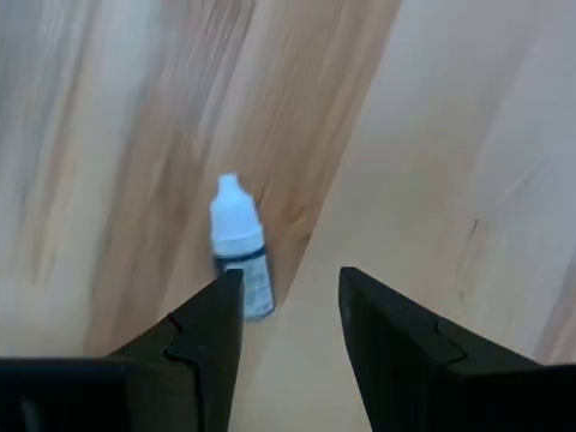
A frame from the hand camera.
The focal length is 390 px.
<question>please estimate depth for point (400,70)</question>
<answer>13.2 cm</answer>
<question>How far from the camera would you say point (90,319) is?</question>
<answer>14.7 cm</answer>
<question>Can you tell how far point (369,157) is from the camera?</question>
<answer>13.8 cm</answer>
